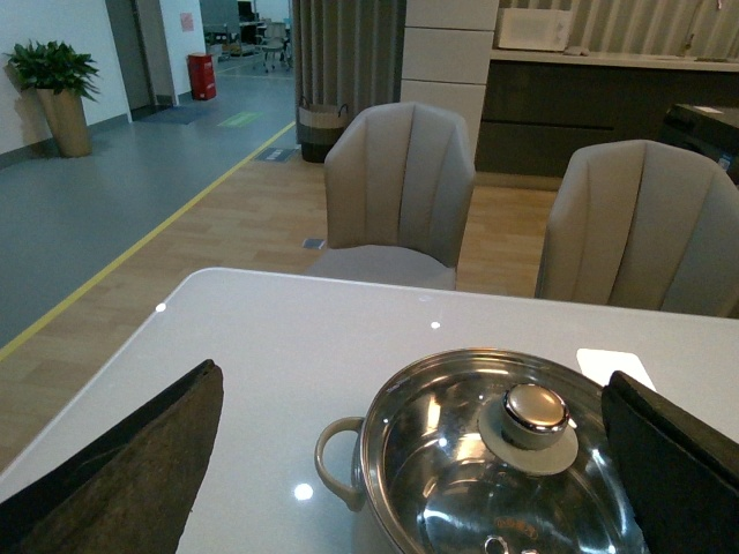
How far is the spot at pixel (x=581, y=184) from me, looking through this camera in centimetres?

109.9 cm

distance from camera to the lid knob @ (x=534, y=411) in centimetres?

31.1 cm

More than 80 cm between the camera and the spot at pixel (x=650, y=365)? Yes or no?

no

